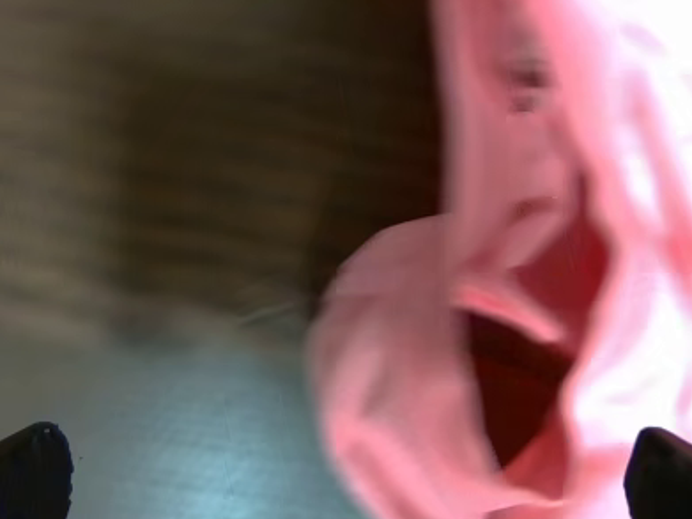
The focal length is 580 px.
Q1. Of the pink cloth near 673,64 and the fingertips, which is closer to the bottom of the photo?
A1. The fingertips are closer to the bottom edge than the pink cloth near 673,64.

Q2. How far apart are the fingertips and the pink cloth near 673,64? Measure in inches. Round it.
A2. 6 in from the fingertips.

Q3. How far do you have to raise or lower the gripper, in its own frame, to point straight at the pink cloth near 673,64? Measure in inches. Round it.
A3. Move 2 in up.

